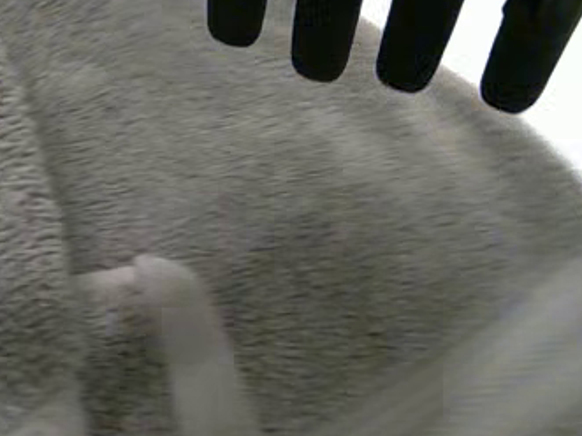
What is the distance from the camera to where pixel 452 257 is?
0.837ft

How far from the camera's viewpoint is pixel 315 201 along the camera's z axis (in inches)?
10.01

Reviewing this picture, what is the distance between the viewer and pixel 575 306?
257 millimetres

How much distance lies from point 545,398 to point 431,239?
0.219ft

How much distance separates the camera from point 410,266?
246 mm

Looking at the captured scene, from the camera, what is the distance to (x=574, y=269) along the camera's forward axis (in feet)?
0.889

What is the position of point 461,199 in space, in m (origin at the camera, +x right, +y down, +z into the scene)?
(0.065, -0.007, 0.279)

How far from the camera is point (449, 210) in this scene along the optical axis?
273 mm

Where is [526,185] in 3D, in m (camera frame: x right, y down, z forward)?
(0.097, -0.013, 0.302)

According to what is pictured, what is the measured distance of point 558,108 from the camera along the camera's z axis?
0.361 metres

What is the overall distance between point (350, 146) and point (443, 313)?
0.261 ft

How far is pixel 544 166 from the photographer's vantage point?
316 millimetres

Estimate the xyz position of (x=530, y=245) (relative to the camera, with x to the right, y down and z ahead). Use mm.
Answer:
(90, 11, 274)

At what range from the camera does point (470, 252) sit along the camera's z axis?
0.260m
